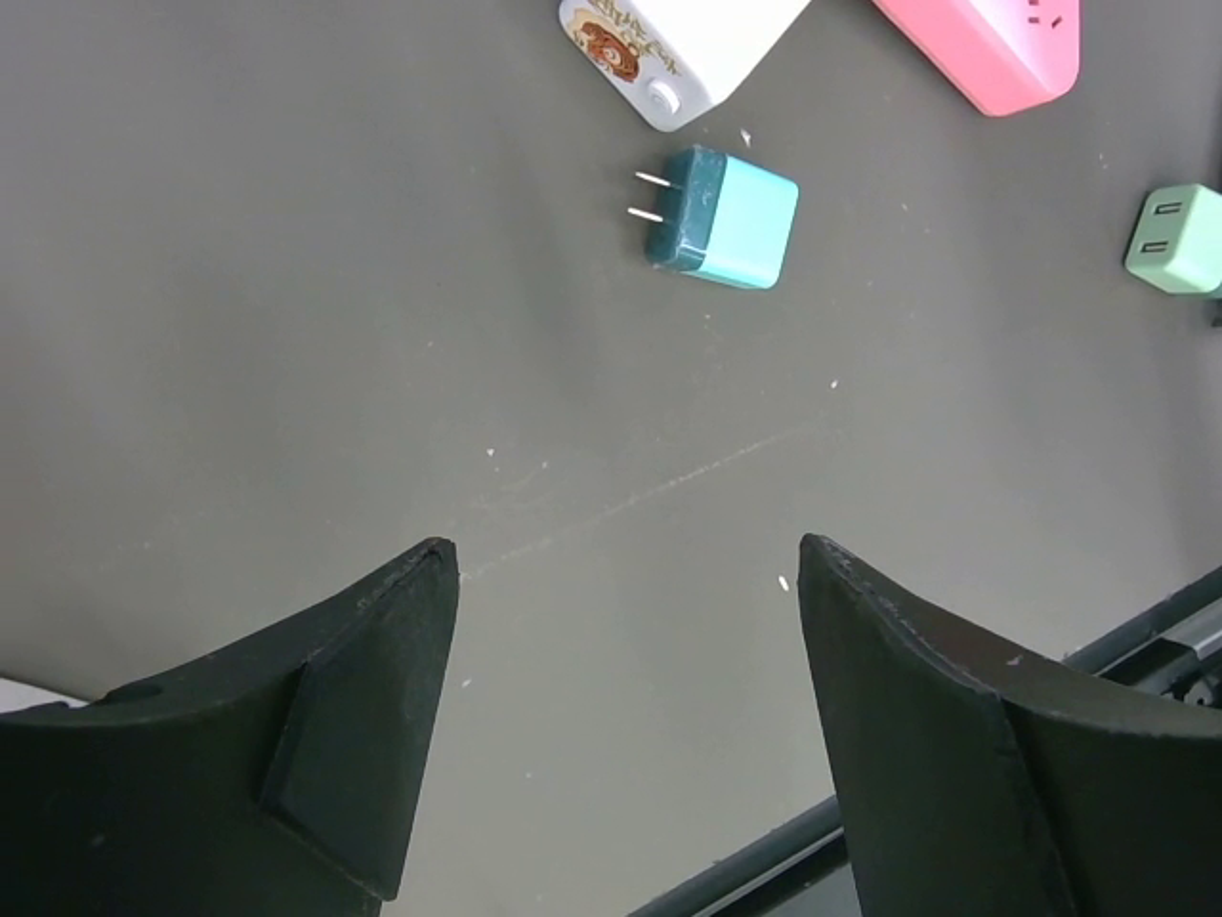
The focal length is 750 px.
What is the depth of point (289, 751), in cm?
8.0
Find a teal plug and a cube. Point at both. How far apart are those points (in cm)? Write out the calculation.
Teal plug: at (722, 211), depth ≈ 26.2 cm
Cube: at (1177, 239), depth ≈ 33.2 cm
Difference in the image plane ≈ 21.5 cm
Depth difference = 33.2 − 26.2 = 7.0 cm
Total distance = √(difference in the image plane² + depth difference²) = √(21.5² + 7.0²) = 22.6 cm
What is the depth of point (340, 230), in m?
0.251
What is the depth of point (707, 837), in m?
0.346
